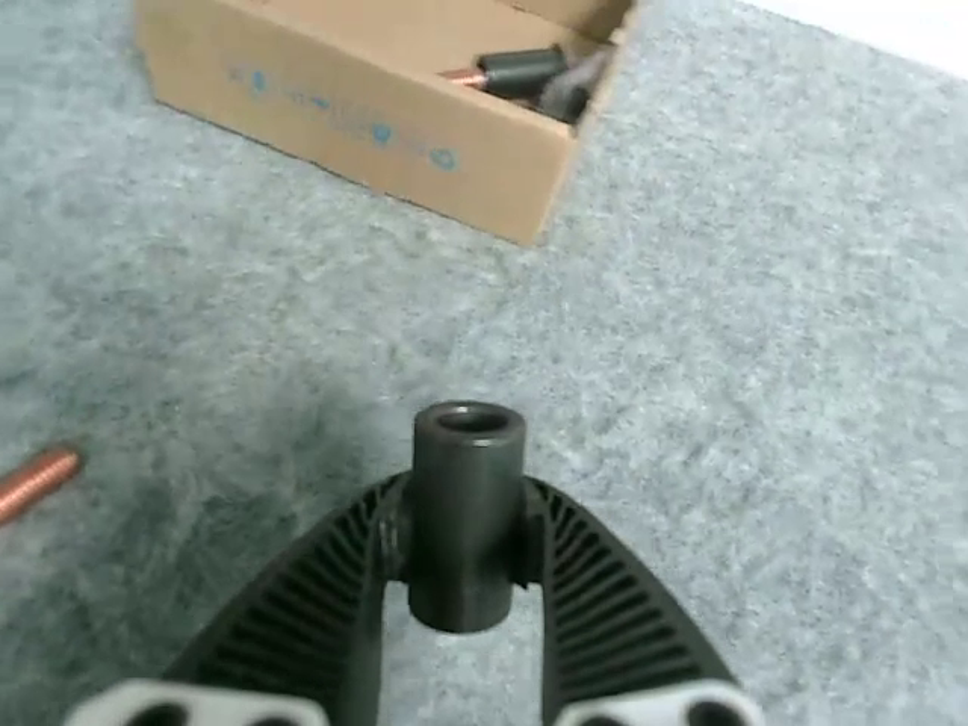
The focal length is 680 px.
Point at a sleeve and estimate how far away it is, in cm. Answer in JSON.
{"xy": [468, 507], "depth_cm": 10.8}
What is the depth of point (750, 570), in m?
0.193
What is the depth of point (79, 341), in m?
0.194
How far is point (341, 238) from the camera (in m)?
0.233
